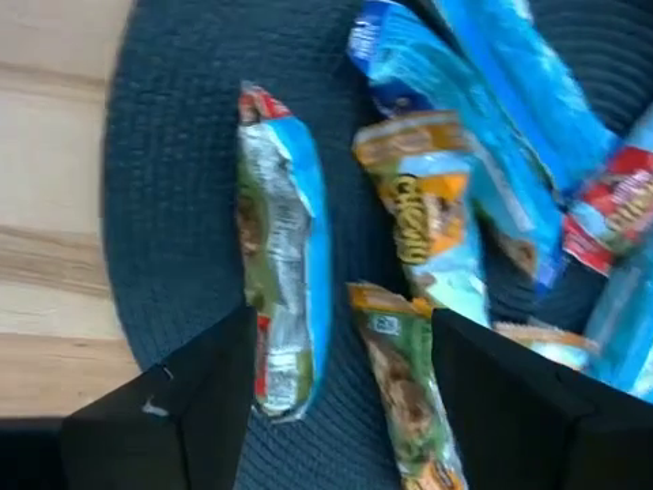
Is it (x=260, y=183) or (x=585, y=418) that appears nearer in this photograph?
(x=585, y=418)

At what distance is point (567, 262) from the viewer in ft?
0.662

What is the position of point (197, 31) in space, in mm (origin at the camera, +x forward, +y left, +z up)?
(149, 44, 73)

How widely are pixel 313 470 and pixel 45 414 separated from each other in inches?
4.87

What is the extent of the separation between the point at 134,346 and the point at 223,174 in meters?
0.080

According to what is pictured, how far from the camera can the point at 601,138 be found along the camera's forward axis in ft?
0.575

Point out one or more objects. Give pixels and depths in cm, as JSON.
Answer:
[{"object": "blue bar", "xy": [280, 259], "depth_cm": 15.1}]

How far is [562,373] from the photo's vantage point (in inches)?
2.86

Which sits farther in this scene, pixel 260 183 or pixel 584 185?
pixel 584 185

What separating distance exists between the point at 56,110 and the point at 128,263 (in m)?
0.060

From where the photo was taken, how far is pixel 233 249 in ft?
0.569

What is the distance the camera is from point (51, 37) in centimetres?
14.3

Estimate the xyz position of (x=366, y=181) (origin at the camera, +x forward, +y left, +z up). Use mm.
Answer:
(178, -16, 25)

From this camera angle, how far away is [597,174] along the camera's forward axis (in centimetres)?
18.4

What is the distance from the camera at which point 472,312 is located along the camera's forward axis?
7.25 inches

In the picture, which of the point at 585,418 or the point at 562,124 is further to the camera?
the point at 562,124

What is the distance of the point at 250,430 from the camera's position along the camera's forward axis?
7.81 inches

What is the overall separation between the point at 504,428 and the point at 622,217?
0.151 m
